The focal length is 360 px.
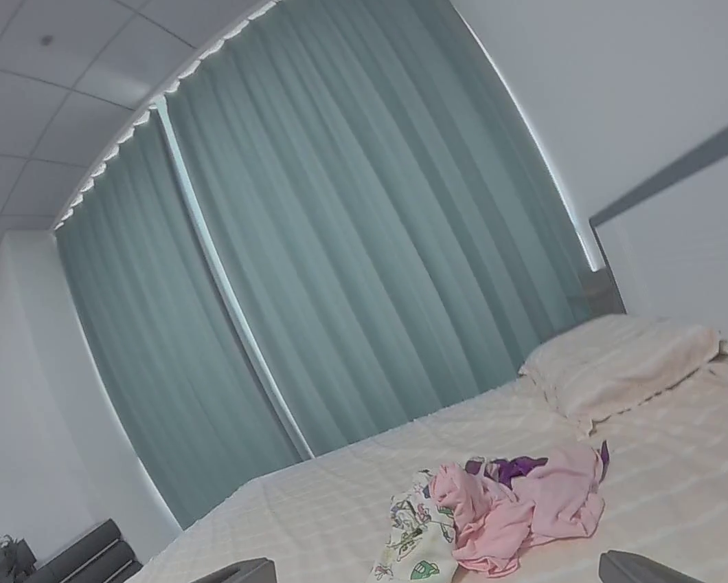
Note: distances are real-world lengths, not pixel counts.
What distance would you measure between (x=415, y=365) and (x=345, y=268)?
60.8 cm

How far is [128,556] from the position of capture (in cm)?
188.7

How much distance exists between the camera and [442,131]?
5.576ft

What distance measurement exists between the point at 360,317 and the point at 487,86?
131.1 centimetres

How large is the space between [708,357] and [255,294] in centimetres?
201.5

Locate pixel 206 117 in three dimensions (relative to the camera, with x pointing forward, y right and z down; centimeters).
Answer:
(215.3, -98.6, -110.5)

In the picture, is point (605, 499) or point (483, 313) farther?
point (483, 313)

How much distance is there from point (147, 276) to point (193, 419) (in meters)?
1.002

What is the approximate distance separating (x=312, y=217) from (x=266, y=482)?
1.335 metres

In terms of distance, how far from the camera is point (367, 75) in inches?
71.52

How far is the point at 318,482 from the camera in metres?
1.165

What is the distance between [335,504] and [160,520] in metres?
2.341

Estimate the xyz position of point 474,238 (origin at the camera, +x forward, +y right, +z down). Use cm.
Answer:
(165.6, 50.9, -26.0)

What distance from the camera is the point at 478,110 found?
64.76 inches

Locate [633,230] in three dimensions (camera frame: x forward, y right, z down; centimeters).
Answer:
(87.7, 76.8, -22.1)

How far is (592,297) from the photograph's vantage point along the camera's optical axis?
135.0 centimetres

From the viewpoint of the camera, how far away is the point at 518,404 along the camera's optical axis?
3.132ft

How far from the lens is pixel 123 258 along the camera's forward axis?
240.0cm

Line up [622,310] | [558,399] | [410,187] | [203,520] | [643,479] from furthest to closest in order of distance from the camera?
[410,187]
[203,520]
[622,310]
[558,399]
[643,479]

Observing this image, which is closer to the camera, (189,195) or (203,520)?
(203,520)

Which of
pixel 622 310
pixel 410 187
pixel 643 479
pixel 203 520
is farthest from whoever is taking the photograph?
pixel 410 187

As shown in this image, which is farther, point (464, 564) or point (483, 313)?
point (483, 313)

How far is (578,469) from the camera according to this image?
460mm
